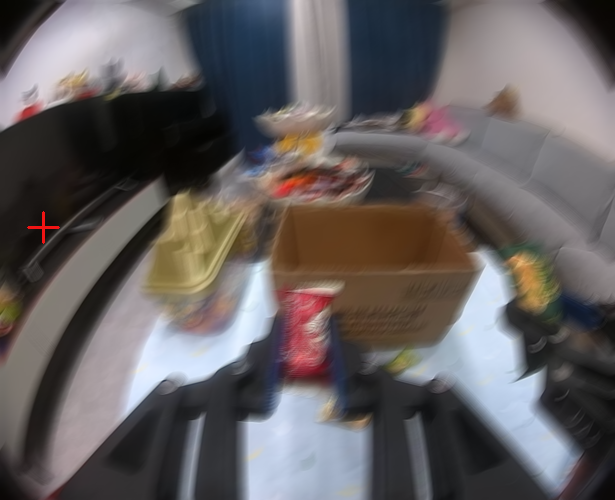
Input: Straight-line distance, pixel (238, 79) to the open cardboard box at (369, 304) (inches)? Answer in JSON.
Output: {"result_in": 106.5}
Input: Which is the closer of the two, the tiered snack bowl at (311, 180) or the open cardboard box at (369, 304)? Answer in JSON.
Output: {"result": "open cardboard box"}
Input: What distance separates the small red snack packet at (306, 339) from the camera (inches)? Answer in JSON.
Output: {"result_in": 4.2}
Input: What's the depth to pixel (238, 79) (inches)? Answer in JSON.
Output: {"result_in": 74.9}
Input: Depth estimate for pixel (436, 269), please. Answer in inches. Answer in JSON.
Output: {"result_in": 8.2}
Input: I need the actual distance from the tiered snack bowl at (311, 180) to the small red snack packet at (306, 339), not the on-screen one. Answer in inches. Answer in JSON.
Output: {"result_in": 18.3}
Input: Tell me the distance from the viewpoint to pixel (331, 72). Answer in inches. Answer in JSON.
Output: {"result_in": 76.3}
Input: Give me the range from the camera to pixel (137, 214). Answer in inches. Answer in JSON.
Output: {"result_in": 46.5}
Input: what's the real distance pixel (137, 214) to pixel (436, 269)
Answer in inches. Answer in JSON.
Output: {"result_in": 61.1}
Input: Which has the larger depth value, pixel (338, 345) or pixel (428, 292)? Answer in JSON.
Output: {"result": "pixel (428, 292)"}
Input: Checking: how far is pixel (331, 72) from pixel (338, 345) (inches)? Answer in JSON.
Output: {"result_in": 109.7}
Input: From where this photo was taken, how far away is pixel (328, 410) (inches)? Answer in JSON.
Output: {"result_in": 9.4}
